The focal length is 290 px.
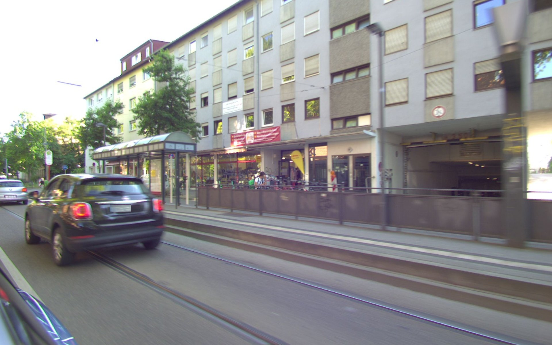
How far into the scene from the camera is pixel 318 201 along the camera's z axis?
25.4 feet

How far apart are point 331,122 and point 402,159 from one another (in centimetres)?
558

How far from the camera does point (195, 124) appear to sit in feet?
74.3

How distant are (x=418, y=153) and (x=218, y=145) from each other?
1627cm

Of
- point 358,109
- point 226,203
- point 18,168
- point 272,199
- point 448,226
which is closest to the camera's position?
point 448,226

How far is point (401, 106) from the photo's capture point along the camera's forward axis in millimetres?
15031

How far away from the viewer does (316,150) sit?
19.5 meters

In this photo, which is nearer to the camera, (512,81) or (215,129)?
(512,81)

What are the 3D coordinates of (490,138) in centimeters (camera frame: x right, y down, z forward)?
(1210, -179, 1588)

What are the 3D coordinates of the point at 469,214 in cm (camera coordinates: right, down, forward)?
(381, 80, 554)

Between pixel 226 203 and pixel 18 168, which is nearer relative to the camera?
pixel 226 203

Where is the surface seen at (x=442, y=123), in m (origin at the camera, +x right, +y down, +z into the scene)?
(8.61, -2.35, 14.42)

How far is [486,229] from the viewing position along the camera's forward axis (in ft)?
17.6

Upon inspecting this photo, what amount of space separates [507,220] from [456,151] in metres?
21.3

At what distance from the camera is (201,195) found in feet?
36.9

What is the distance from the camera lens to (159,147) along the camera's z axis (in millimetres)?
10725

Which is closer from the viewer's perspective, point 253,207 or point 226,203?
point 253,207

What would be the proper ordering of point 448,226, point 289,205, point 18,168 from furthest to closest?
point 18,168, point 289,205, point 448,226

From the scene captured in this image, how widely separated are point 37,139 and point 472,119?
69.3 m

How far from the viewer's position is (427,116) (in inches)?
556

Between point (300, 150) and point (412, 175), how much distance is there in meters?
8.34

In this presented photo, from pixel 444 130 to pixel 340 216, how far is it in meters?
12.8

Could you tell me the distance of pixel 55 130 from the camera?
2785 inches
